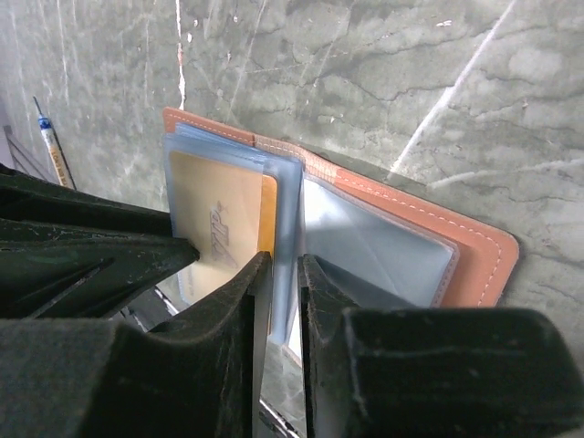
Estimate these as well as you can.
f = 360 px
Operator: am i left of the card holder at [489, 250]
Answer yes or no.
Robot: yes
Operator: On which side, left or right, of the fingers is the wallet at [426, 255]? Tell me briefly.
Robot: Looks like right.
Operator: I'd like the distance from the camera to the wallet at [426, 255]. Answer in a sentence.
Robot: That's 0.108m.
